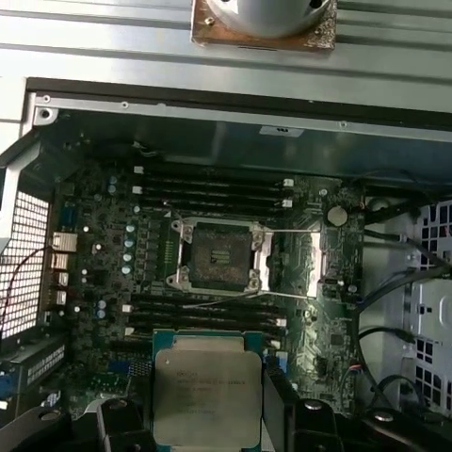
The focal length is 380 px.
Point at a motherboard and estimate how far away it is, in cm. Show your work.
Pixel: (187, 247)
Edge pixels: (52, 284), (360, 284)
Size in the image = 360 - 52 = 308 px
Real size ≈ 30.3 cm
Depth = focal length * real size / size in the image = 380 * 30.3 / 308 = 37.4 cm
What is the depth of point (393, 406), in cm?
37.5
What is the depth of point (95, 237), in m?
0.376
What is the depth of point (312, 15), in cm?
38.9
